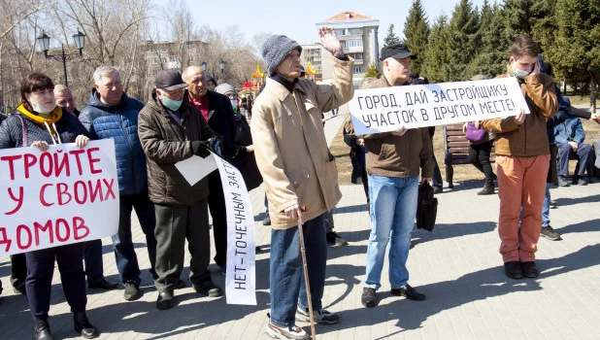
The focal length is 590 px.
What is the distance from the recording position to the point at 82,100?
53344mm

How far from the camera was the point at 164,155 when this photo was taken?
15.1 ft

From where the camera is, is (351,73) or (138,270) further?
(138,270)

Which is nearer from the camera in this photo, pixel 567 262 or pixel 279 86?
pixel 279 86

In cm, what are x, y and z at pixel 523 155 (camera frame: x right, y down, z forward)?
(195, -12, 514)

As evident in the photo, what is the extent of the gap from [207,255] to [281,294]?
128cm

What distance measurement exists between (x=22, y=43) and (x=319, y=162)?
2237 inches

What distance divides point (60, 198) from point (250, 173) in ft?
7.53

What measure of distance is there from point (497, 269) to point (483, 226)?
174 cm

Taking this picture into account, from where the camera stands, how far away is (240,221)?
410cm

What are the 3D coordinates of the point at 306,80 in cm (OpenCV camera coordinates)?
(5, -65, 425)

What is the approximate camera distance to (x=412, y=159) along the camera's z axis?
15.1 feet

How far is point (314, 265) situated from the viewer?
14.0 ft

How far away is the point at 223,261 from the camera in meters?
5.91

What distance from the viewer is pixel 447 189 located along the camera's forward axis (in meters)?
9.73

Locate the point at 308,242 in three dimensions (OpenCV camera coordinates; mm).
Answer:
(58, 512, 4172)

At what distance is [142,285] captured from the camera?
18.5 ft

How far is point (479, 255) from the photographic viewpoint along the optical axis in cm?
604

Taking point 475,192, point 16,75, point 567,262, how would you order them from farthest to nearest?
point 16,75 → point 475,192 → point 567,262

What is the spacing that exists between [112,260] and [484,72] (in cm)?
4023

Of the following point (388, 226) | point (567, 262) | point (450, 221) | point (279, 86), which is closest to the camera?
point (279, 86)

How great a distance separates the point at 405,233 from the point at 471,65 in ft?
139

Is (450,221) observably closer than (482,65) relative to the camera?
Yes
